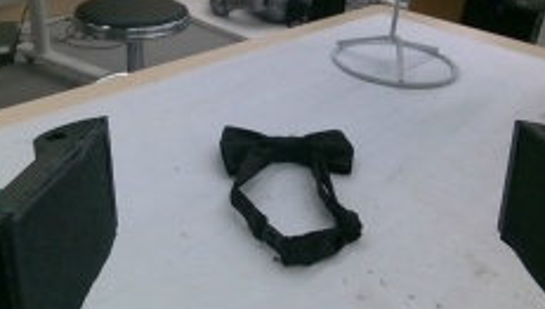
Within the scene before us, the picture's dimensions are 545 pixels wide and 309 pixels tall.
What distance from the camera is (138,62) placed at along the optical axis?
150.7 centimetres

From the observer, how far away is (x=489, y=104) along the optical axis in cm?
49.4

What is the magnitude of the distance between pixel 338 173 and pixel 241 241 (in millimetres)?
102

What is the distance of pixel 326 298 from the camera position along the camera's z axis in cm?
27.4

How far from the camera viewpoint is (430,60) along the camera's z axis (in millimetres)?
586

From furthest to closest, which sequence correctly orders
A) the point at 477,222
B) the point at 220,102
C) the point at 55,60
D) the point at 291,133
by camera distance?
the point at 55,60 → the point at 220,102 → the point at 291,133 → the point at 477,222

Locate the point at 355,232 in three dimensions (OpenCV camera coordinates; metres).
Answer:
(0.049, 0.046, 0.309)

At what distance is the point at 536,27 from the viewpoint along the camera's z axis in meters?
2.079

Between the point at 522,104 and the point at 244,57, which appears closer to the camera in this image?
the point at 522,104

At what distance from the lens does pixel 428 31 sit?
0.677 metres

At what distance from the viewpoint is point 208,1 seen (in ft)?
9.645

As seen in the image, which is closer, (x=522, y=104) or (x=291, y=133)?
(x=291, y=133)

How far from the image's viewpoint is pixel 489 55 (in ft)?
2.020

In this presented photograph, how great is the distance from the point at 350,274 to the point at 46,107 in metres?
0.327

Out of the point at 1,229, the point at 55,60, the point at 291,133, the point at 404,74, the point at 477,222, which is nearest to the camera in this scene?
the point at 1,229

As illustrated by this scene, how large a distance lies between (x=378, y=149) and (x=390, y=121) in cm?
5.4

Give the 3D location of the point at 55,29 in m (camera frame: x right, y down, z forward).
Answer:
(-1.058, -0.609, 2.426)

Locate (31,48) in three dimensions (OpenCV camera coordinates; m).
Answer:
(-0.990, -0.437, 2.048)

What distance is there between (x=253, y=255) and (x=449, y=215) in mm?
135

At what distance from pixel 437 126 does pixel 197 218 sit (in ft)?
0.780

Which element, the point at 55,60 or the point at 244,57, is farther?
the point at 55,60

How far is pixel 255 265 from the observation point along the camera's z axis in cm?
29.1

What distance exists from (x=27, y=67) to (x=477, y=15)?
191.8 centimetres
